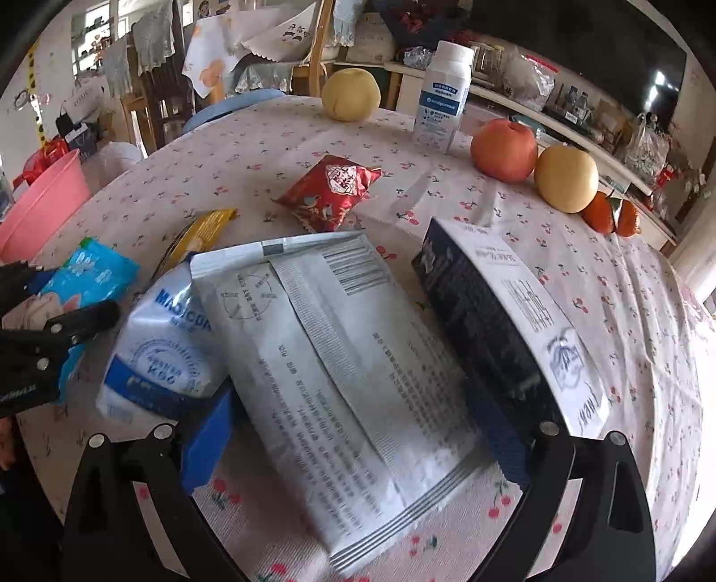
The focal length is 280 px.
Could you tell me how far apart the surface at (368,453) and the surface at (134,206) really are? Use millimetres.
=> approximately 277 millimeters
Could you tell me how far apart the surface at (404,324) and the surface at (496,474) really are? Use millimetres.
=> approximately 84 millimeters
Could you tell me how far apart the surface at (526,221) and the surface at (388,289) really are? Use millimetres.
=> approximately 178 millimeters
